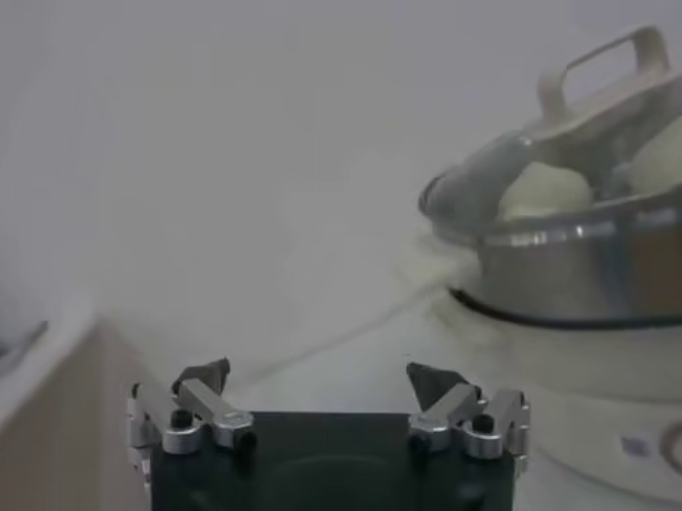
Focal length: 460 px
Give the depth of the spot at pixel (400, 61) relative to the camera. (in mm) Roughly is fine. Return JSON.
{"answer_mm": 598}
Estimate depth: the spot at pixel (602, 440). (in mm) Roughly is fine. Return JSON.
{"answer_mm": 316}
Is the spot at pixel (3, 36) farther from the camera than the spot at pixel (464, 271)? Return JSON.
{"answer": true}
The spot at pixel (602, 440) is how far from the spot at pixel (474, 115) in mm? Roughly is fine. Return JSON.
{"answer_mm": 434}
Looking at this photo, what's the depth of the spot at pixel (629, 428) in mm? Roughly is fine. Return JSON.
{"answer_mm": 297}
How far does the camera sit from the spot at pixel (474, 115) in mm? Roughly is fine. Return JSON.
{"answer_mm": 622}
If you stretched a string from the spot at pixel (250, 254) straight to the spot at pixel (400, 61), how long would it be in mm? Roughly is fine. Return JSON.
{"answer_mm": 330}
